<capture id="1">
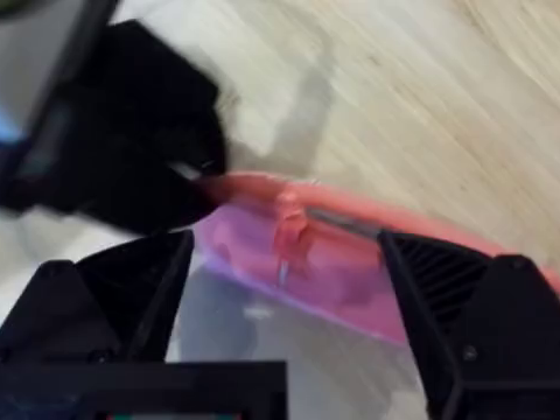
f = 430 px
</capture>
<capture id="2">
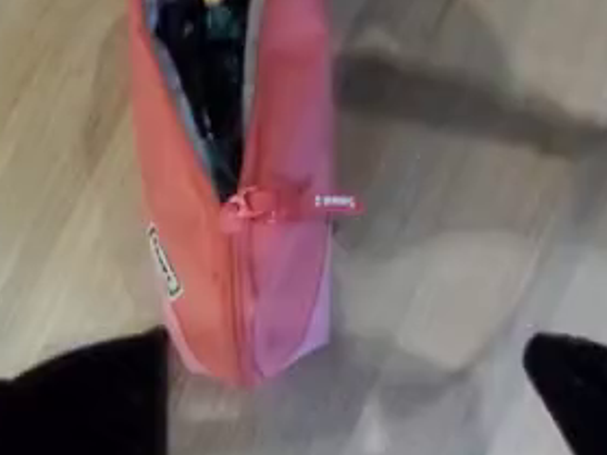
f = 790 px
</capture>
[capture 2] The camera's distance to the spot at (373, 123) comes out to 44.5 centimetres.
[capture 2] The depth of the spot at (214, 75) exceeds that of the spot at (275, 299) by 5.4 centimetres.
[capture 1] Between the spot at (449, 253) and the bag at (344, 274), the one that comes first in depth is the spot at (449, 253).
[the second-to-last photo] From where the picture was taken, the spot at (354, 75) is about 33.7 centimetres away.
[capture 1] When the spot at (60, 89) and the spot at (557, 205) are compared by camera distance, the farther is the spot at (557, 205).
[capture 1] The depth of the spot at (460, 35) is 34.1 centimetres.
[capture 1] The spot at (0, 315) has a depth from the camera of 31.4 centimetres.
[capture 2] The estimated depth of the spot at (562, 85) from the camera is 46.0 centimetres.
